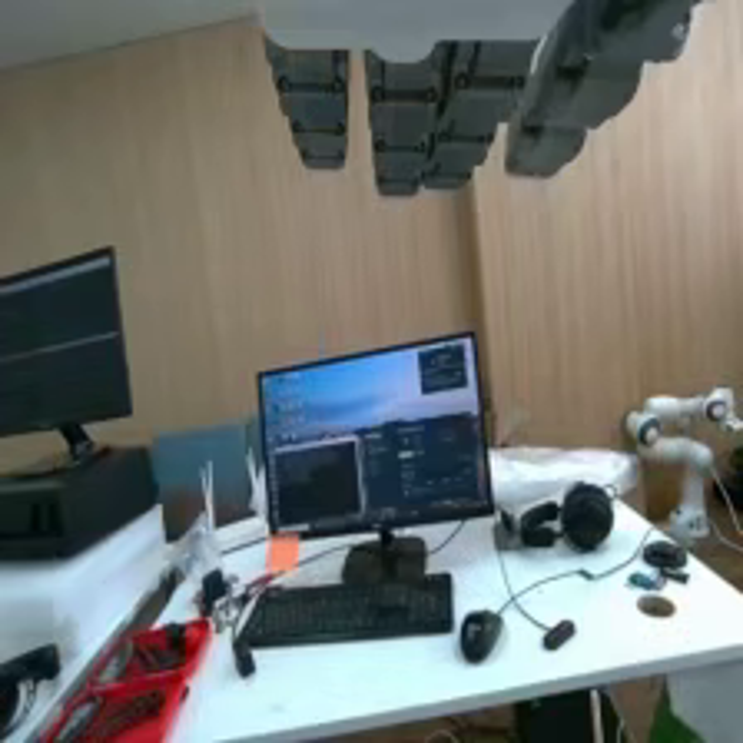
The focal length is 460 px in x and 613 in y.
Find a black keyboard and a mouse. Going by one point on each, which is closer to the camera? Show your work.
Black keyboard: pixel (313, 615), depth: about 96.3 cm
Mouse: pixel (479, 635), depth: about 79.5 cm
Comparison: 79.5 < 96.3
Closer: mouse
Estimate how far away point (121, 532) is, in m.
1.195
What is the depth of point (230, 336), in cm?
280.6
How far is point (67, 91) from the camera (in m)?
2.745
